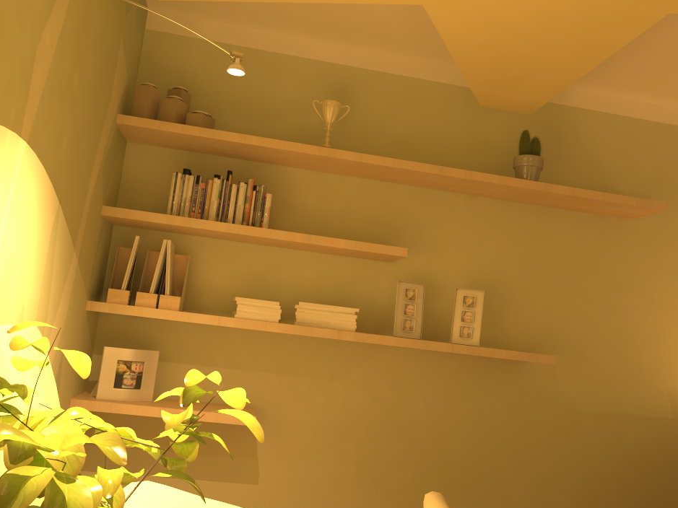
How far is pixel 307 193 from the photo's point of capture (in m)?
3.13

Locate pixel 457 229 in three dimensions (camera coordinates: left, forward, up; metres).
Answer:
(-0.60, 3.25, 0.13)

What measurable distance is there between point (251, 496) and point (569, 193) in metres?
2.06

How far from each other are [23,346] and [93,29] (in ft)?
5.79

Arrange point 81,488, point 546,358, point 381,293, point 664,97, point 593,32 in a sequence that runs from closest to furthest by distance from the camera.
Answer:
point 81,488 < point 593,32 < point 546,358 < point 381,293 < point 664,97

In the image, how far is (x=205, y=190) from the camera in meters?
2.84

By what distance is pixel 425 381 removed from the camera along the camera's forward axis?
10.3 ft

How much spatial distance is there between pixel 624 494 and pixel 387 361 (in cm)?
141

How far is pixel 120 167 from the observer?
2948 millimetres

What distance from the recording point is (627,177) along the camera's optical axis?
136 inches

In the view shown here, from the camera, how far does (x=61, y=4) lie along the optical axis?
70.5 inches

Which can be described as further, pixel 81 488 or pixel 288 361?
pixel 288 361

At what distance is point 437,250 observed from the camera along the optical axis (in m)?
3.22

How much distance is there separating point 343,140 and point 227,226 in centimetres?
80

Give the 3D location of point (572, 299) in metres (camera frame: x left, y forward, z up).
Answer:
(-1.21, 3.32, -0.23)

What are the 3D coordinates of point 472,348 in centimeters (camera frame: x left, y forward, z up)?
(-60, 289, -42)

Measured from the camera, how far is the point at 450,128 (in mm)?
3297

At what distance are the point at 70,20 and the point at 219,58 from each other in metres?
1.28

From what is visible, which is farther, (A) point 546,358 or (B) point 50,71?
(A) point 546,358

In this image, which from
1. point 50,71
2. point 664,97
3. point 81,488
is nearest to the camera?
point 81,488

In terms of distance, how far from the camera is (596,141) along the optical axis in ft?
11.3

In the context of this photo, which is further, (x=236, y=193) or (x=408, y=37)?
(x=408, y=37)

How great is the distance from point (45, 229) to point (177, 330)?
1.13m
